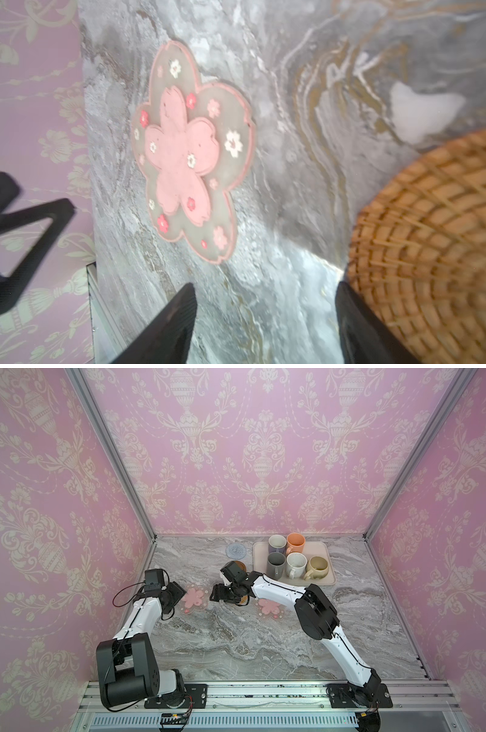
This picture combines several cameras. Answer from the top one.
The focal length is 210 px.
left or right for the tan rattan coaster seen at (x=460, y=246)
right
